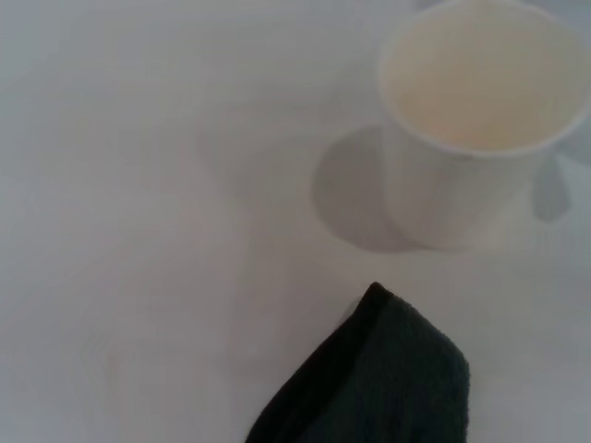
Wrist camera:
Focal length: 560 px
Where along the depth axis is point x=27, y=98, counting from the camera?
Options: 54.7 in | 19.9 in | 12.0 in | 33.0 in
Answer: 12.0 in
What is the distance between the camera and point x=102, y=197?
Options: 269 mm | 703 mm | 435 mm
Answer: 269 mm
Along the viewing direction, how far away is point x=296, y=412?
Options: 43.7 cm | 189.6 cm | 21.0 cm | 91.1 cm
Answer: 21.0 cm
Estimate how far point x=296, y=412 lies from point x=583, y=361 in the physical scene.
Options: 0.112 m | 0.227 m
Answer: 0.112 m
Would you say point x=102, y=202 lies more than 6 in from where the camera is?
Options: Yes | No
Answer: Yes
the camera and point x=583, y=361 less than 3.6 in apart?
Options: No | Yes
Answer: No
